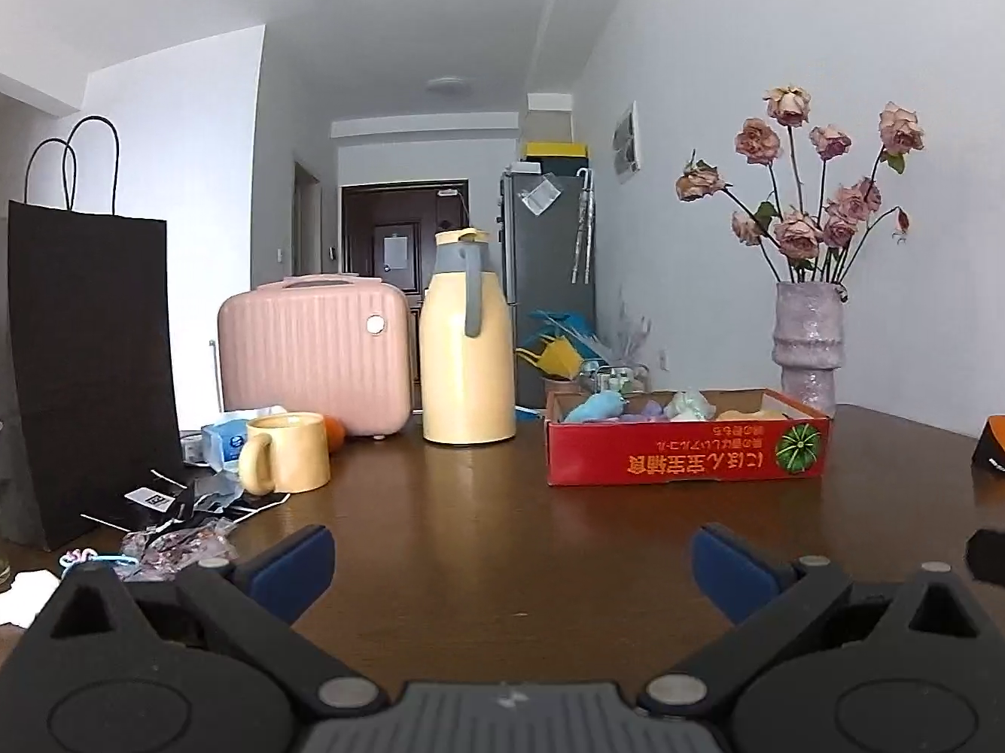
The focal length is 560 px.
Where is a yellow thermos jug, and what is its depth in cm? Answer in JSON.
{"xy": [465, 345], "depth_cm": 77.4}
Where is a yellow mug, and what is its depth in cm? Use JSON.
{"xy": [286, 451], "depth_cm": 57.2}
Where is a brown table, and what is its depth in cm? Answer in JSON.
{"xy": [488, 526], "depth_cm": 48.9}
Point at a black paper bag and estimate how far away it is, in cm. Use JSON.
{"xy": [86, 368], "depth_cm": 43.7}
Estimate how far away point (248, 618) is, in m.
0.073
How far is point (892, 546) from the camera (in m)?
0.380
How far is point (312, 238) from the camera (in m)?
4.171
